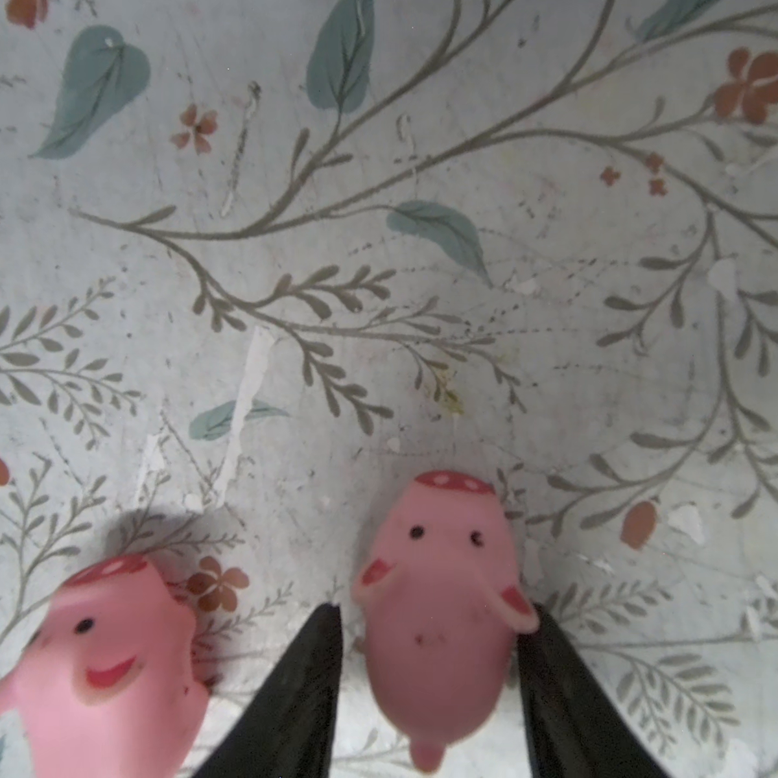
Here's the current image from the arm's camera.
### Set the gripper width for the small pink plastic pig figurine at 447,609: how wide is it in millimetres?
~31 mm

